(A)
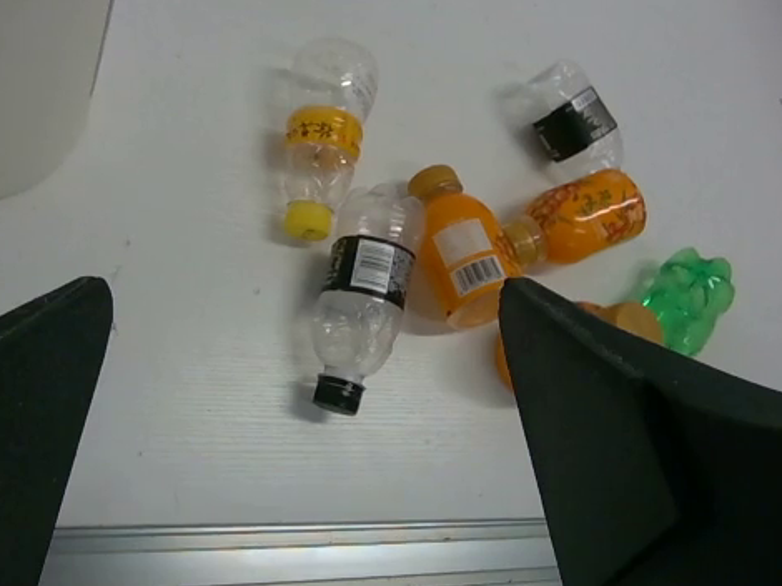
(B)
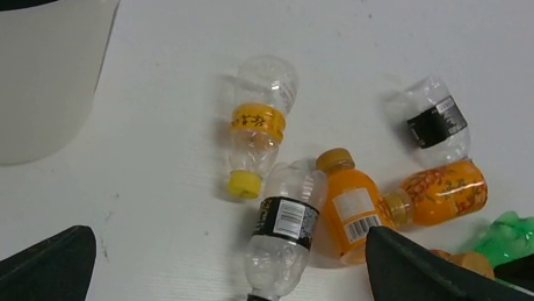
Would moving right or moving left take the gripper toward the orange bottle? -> right
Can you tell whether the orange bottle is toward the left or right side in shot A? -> right
